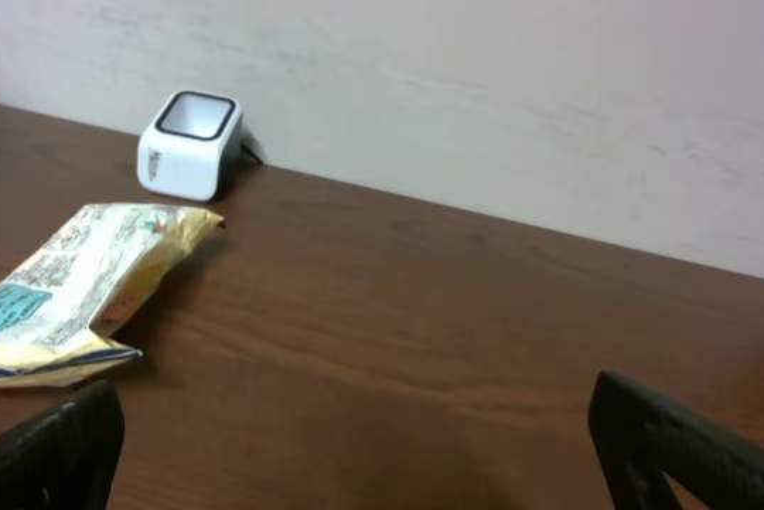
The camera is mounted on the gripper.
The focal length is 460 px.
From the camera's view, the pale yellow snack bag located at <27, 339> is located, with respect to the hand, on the left.
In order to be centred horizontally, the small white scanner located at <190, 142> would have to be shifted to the right.
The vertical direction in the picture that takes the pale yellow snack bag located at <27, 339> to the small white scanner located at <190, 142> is up.
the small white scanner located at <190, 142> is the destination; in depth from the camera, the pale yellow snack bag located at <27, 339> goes farther
